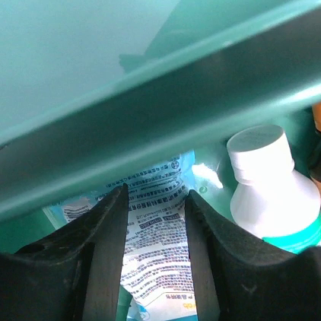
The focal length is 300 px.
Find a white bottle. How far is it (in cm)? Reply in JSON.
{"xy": [274, 195], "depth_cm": 14.2}
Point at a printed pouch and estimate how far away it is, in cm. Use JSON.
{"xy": [157, 241], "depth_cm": 16.2}
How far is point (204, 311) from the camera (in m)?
0.084
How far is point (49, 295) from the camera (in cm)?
5.3
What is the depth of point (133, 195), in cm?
15.1
